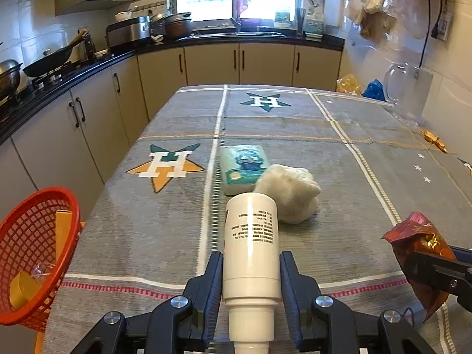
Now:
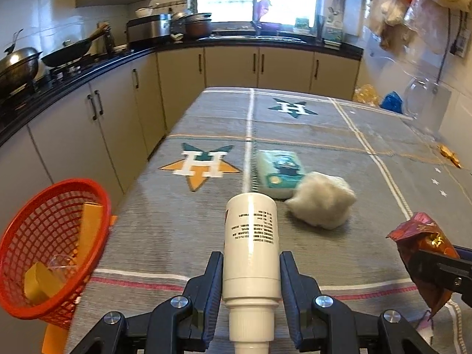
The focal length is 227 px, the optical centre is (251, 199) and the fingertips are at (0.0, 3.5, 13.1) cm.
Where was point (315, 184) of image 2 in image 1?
[272, 178]
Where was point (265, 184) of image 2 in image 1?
[225, 181]
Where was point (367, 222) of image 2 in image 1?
[338, 215]
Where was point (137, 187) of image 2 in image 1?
[104, 191]
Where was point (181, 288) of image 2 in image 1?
[138, 290]
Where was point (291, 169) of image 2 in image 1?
[255, 164]
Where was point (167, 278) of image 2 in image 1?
[127, 280]
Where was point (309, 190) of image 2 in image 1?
[266, 184]
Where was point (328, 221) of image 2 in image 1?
[288, 216]
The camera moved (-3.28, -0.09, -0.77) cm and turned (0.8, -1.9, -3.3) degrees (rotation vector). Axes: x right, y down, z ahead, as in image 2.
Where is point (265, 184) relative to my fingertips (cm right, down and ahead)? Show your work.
Match in image 1: (225, 181)
Lens distortion: small
With the camera's turn undone = (225, 181) rotated by (-0.8, 1.9, 3.3) degrees = (234, 183)
Parallax in x = 234 - 265 = -31 px
Pixels from centre = 234 - 251 = -17 px
Depth = (focal length · move right - pixels from centre · move ahead) / parallax = (227 · (-3.28) - (-17) · (-0.77)) / (-31) = (-744.56 - 13.09) / (-31) = -757.65 / (-31) = 24.4 cm
Right of the camera = (x - centre x) · depth / focal length = (265 - 251) · 24.4 / 227 = 1.5 cm
Down from the camera = (y - centre y) · depth / focal length = (184 - 199) · 24.4 / 227 = -1.6 cm
Offset = (right, down, depth) - fingertips = (1.5, -1.6, 24.4) - (0.0, 3.5, 13.1) = (1.5, -5.1, 11.3) cm
Would the fingertips close on that exact spot? no
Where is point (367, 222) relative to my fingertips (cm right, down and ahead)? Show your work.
Match in image 1: (338, 215)
Lens distortion: too large to triangulate
Depth ≈ 23.4 cm
Right of the camera ≈ 13.1 cm
Down from the camera ≈ 2.7 cm
Offset = (right, down, depth) - fingertips = (13.1, 2.7, 23.4) - (0.0, 3.5, 13.1) = (13.1, -0.8, 10.3) cm
Would the fingertips close on that exact spot? no
